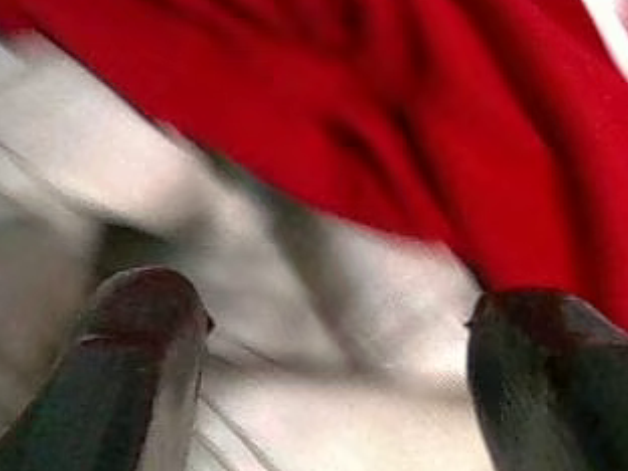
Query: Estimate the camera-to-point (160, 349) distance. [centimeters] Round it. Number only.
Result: 8
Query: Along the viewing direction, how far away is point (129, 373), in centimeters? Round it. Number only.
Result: 7
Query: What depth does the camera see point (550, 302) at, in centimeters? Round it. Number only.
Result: 9
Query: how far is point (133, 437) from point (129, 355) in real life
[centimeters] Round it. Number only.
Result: 1
